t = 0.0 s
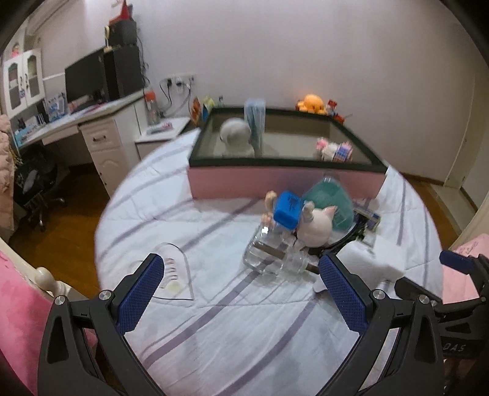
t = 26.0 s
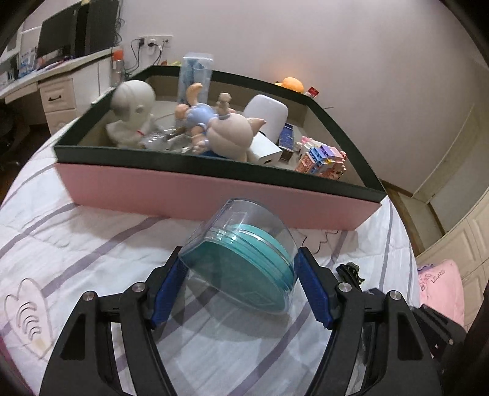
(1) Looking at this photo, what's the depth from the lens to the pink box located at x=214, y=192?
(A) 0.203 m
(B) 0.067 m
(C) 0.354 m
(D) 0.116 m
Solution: (D) 0.116 m
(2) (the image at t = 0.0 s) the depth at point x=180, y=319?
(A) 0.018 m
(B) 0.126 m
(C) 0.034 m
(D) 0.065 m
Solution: (B) 0.126 m
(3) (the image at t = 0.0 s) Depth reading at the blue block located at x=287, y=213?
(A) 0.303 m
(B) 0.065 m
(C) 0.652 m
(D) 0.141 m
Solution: (D) 0.141 m
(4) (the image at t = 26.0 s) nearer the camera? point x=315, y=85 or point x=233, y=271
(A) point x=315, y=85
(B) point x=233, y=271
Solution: (B) point x=233, y=271
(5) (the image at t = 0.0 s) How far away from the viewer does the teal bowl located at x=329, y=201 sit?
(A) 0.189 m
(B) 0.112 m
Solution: (A) 0.189 m
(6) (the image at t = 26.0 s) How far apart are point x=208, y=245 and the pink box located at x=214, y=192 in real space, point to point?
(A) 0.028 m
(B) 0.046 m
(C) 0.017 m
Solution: (B) 0.046 m
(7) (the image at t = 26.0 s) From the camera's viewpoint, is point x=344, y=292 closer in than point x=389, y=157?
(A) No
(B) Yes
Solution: (B) Yes
